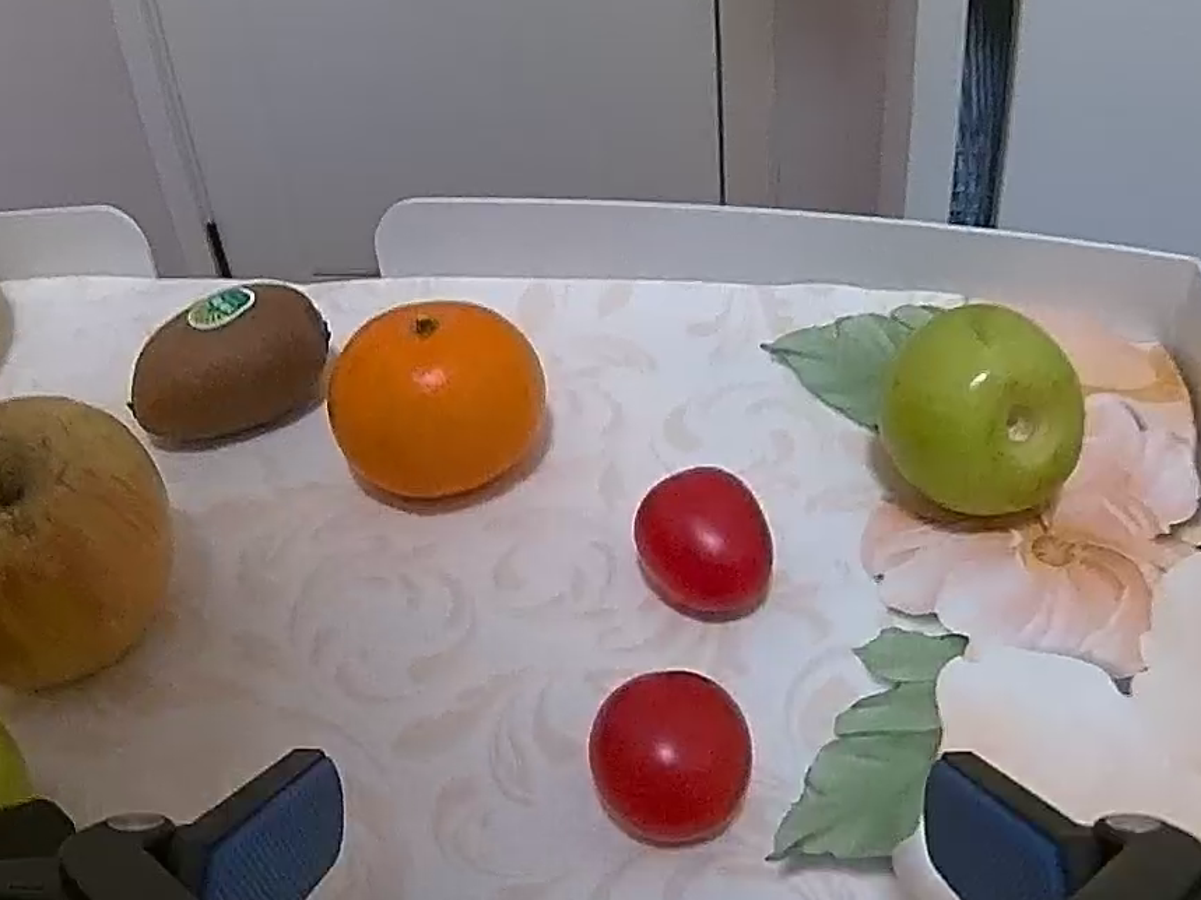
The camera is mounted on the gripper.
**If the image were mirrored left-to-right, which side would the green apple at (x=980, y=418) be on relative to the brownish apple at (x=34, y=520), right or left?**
Left

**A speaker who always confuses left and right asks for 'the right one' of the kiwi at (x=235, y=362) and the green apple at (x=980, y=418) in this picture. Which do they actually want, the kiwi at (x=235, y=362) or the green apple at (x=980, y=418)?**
The kiwi

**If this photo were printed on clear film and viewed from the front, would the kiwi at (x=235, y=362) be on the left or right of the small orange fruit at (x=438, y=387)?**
Left

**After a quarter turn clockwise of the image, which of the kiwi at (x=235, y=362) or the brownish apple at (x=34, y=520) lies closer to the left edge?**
The brownish apple

